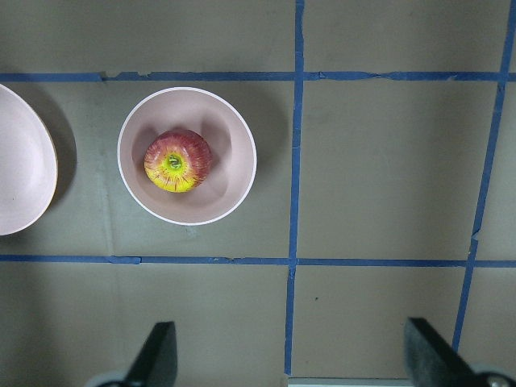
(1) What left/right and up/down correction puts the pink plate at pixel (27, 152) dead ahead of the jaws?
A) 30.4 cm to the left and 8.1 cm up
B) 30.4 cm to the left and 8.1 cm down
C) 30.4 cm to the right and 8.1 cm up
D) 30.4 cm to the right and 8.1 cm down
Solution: A
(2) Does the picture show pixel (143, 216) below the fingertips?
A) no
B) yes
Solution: A
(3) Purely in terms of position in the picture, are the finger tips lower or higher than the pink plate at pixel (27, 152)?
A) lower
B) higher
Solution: A
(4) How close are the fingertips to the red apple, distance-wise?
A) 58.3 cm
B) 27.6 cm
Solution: B
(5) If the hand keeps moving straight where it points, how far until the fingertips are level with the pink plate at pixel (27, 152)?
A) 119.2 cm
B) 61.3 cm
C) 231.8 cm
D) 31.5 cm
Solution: D
